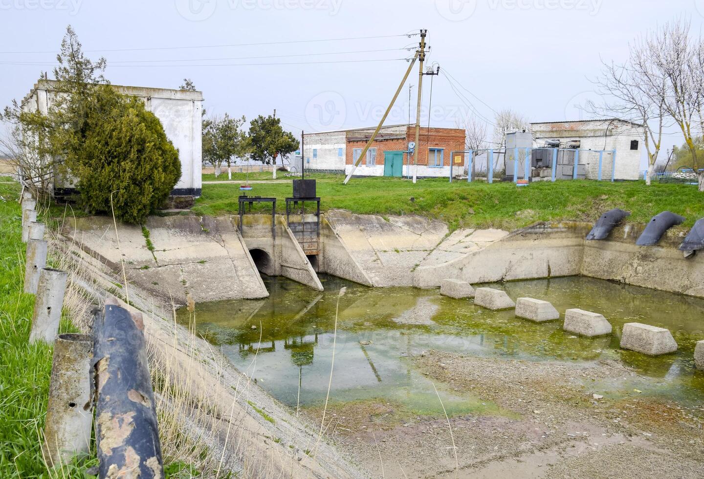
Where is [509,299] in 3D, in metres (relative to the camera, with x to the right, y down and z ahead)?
(4.56, 1.75, 15.26)

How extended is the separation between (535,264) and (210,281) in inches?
475

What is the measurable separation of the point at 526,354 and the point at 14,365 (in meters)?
9.78

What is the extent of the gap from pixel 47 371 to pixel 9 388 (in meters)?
0.31

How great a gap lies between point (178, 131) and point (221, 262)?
5.76 metres

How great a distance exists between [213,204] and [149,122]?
388 cm

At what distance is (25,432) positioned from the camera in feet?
10.6

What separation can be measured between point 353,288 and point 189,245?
17.7ft

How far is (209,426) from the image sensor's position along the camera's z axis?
462 centimetres

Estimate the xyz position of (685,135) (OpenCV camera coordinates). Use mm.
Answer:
(14291, -4450, 22578)

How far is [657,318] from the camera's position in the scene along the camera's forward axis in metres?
14.6

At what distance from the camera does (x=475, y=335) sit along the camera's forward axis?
12.7 meters

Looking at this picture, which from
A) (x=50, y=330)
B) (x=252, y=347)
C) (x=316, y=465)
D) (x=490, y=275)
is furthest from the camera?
(x=490, y=275)

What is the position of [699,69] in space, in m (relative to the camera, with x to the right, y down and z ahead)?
(14.99, -7.35, 22.75)

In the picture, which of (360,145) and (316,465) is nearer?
(316,465)

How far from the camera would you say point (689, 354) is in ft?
37.9

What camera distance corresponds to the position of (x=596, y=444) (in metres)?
7.29

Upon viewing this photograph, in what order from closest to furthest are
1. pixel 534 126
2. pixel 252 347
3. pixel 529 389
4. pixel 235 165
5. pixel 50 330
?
pixel 50 330, pixel 529 389, pixel 252 347, pixel 534 126, pixel 235 165

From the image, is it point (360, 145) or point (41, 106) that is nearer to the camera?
point (41, 106)

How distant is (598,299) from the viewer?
16859mm

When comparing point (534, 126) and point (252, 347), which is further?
point (534, 126)

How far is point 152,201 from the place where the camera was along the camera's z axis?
1603 centimetres

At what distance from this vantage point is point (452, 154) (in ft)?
97.2
